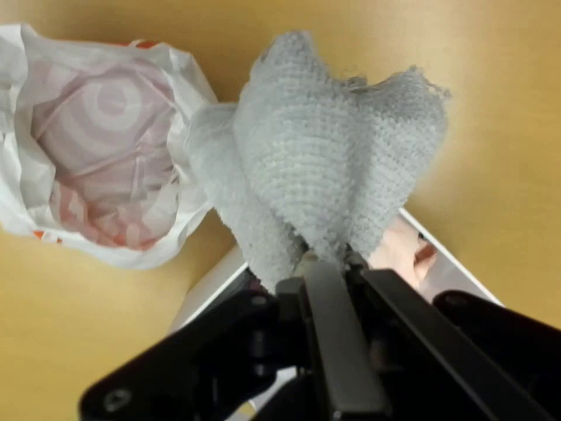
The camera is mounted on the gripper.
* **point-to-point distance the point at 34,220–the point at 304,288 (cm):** 46.8
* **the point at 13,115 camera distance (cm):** 47.3
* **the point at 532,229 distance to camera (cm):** 65.6
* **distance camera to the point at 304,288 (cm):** 12.9
